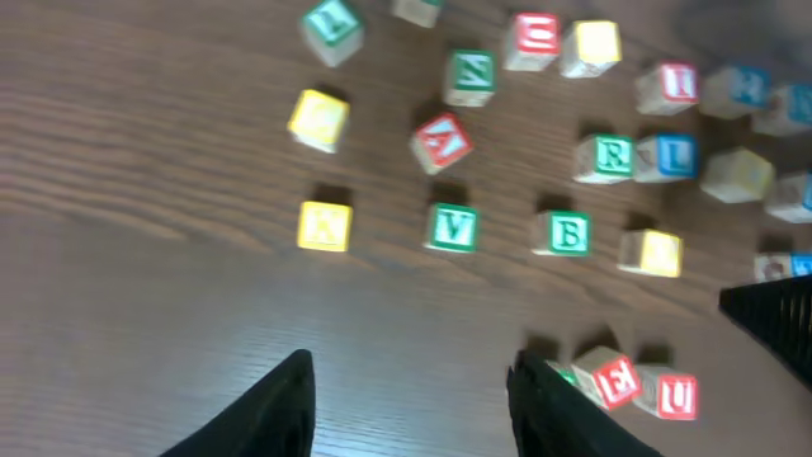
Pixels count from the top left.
<question>If the red-lettered cube @ (530, 39) were pushed straight toward the yellow block @ (325, 217), which way would it move from the camera's view, left or right?</question>
<answer>left</answer>
<question>Suppose someone at the camera is told the small wooden cube @ (331, 26) is leftward of the red-lettered cube @ (530, 39). Were they told the truth?</question>
<answer>yes</answer>
